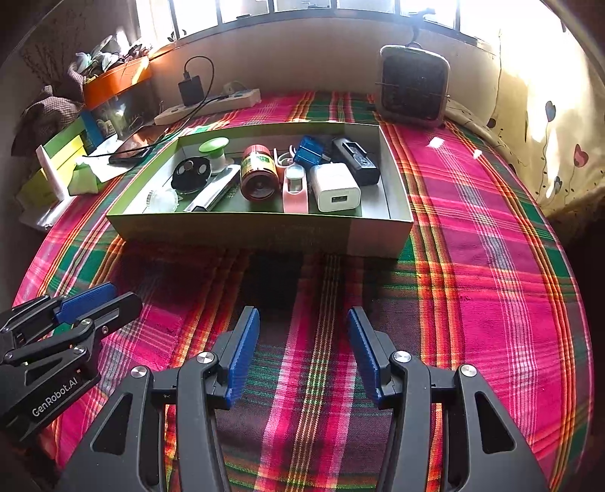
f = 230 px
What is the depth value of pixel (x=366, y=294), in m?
0.136 m
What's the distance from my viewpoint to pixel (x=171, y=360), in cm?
11.5 cm
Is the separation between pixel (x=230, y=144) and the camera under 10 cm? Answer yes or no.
no
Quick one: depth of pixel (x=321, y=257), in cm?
15.4 cm
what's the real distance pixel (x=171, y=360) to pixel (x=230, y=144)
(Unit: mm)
232 mm
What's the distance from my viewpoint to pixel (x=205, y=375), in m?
0.068 m
